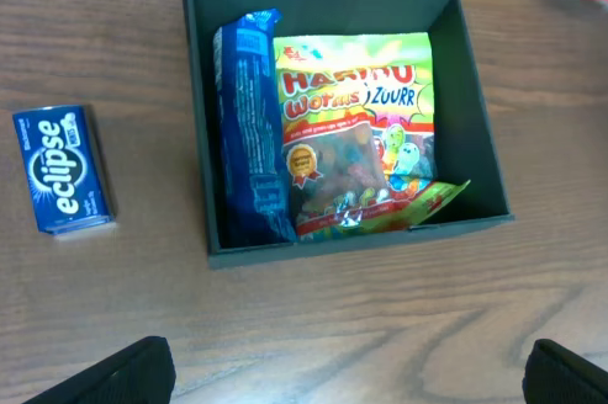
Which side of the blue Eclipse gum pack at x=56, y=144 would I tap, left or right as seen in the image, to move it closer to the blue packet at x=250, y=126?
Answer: Left
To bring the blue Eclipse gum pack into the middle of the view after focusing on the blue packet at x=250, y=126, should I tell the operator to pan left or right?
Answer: Left
